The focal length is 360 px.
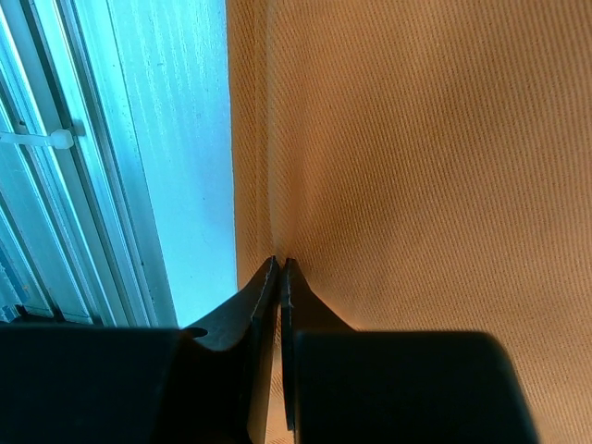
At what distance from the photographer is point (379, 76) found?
0.12m

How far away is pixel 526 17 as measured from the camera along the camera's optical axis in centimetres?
10.2

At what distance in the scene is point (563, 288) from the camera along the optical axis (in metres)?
0.13

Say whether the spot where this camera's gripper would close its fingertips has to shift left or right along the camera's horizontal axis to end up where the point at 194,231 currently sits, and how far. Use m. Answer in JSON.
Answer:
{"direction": "left", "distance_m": 0.042}

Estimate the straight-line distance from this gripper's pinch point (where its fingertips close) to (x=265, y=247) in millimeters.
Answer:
11

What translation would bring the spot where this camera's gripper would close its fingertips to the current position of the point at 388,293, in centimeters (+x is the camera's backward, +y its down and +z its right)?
(-0.2, 1.1, 4.5)

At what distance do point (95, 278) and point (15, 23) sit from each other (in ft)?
0.44

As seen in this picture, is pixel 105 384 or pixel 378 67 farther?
pixel 378 67

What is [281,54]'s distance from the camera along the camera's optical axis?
4.63 inches

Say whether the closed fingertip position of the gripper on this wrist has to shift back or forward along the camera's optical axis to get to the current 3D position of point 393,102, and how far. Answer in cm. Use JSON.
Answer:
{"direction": "back", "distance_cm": 2.9}

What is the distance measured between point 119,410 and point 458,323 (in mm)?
148

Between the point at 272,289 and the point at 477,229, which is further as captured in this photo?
the point at 477,229

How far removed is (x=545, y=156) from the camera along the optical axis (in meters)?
0.12

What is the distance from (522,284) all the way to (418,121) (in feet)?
0.24

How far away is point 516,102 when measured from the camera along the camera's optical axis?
0.11 meters

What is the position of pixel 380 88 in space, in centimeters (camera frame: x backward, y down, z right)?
(-11.9, -4.6, 2.8)

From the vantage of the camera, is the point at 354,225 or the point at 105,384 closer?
the point at 105,384

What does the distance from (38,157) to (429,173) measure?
0.18m

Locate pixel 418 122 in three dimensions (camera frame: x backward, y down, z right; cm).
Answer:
(-12.1, -3.5, 4.1)

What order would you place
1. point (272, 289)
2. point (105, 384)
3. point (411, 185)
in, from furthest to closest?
point (411, 185) → point (272, 289) → point (105, 384)

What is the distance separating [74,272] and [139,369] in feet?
0.72

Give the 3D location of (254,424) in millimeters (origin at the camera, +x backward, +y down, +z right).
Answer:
(-73, 40, -8)

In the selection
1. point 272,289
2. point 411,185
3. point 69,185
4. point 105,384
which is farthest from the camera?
point 69,185

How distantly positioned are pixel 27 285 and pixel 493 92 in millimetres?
272

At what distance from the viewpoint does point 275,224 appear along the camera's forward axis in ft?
0.48

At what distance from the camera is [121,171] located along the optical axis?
184 mm

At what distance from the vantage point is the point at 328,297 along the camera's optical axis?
15.8cm
